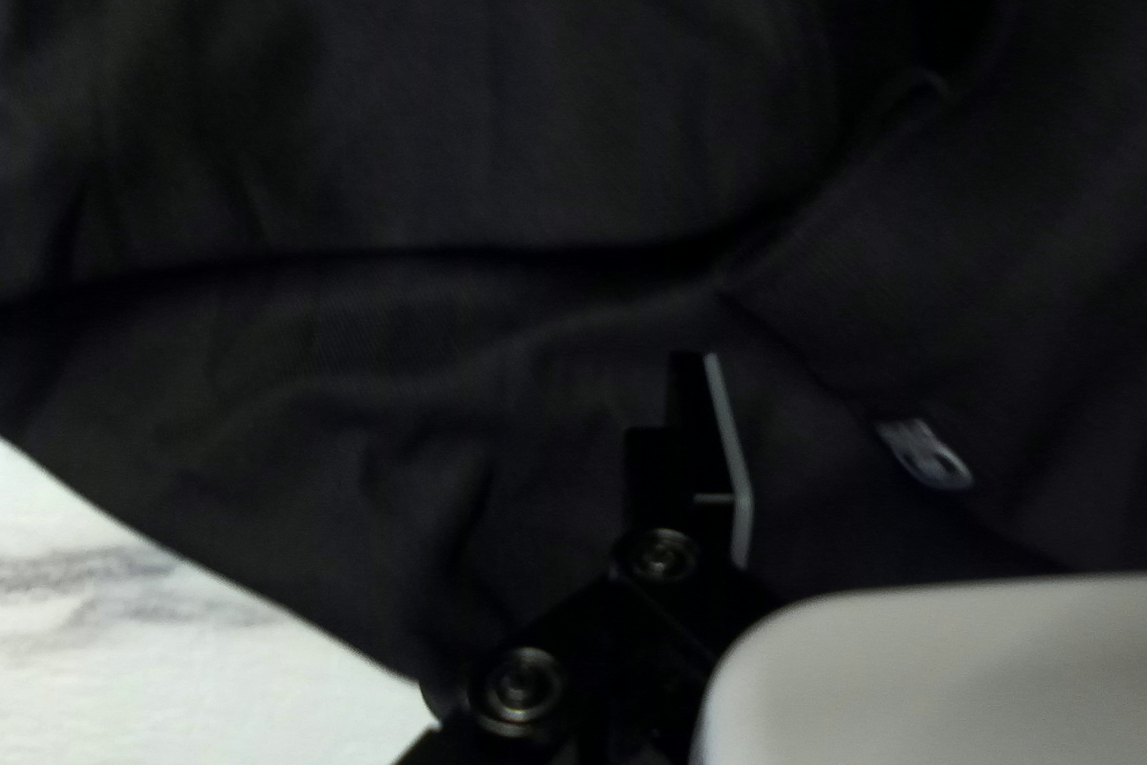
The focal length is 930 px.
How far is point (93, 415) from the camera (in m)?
0.189
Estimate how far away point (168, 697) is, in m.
0.233
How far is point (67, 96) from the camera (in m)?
0.161
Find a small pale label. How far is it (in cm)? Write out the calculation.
Location: (928, 451)
Edge pixels: (889, 420), (960, 491)
Apparent span = sqrt((960 - 889)^2 + (491 - 420)^2) = 100 px
Real span: about 2.1 cm
Depth = focal length * real span / apparent span = 930 * 2.1 / 100 = 19.5 cm
